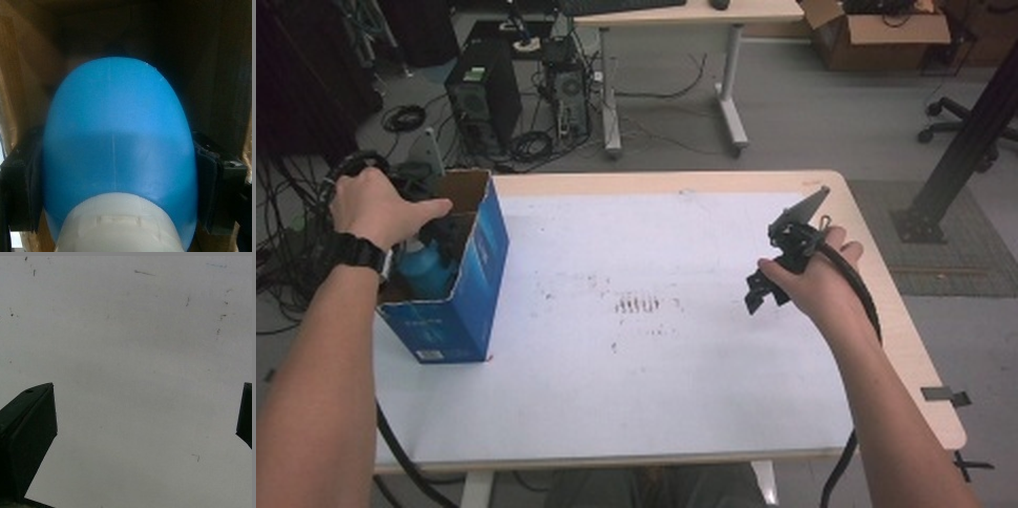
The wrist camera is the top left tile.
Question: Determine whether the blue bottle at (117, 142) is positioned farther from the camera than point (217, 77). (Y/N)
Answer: N.

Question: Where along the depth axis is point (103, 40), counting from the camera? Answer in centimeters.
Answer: About 22.8 centimeters.

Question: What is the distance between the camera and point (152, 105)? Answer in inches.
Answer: About 3.2 inches.

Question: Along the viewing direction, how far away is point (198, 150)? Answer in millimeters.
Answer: About 87 millimeters.

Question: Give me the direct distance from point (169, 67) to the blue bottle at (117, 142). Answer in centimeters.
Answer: About 13.9 centimeters.

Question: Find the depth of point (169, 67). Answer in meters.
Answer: About 0.195 meters.

